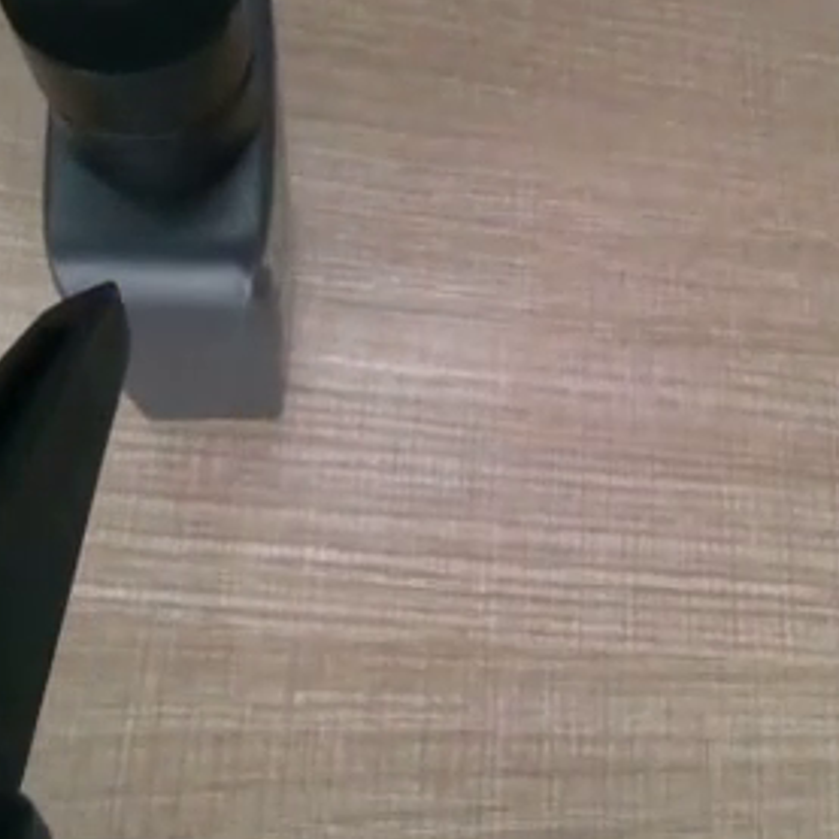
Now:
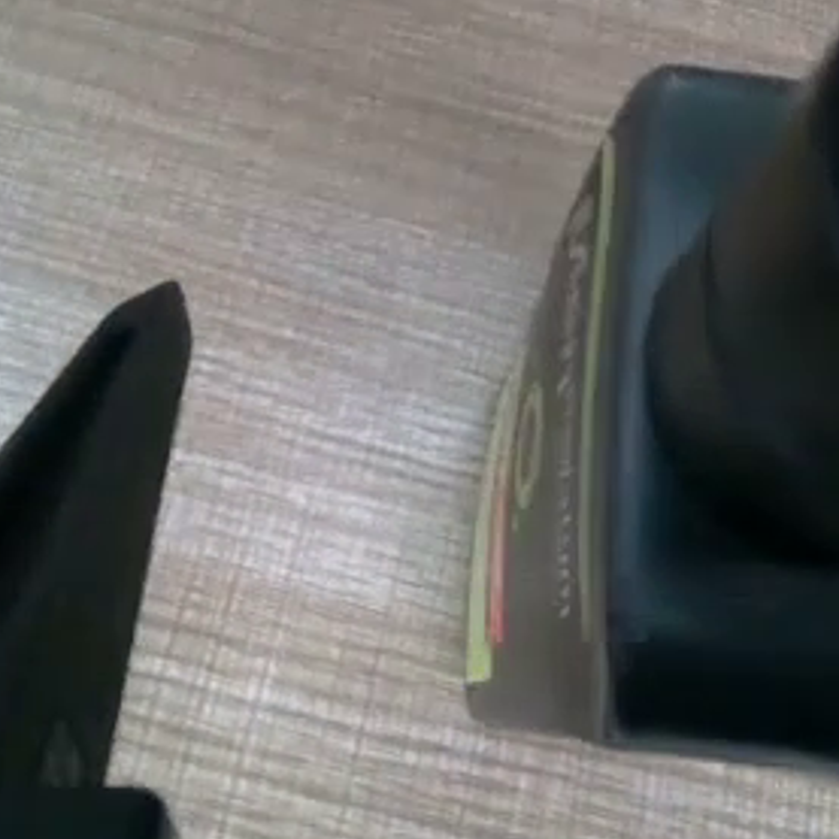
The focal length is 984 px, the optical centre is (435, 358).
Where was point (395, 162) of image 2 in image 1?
hidden
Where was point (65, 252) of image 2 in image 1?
out of view
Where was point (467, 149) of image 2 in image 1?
hidden
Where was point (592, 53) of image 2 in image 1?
out of view
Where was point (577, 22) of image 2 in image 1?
out of view
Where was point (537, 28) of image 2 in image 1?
out of view
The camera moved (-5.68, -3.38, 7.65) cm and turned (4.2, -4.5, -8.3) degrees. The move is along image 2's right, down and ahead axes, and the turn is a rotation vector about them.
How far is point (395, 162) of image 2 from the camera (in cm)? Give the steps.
Match in image 1: hidden, so can't triangulate
Depth by eye: about 18.8 cm
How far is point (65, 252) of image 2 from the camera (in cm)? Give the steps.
Match in image 1: out of view, so can't triangulate
Depth by eye: about 17.6 cm
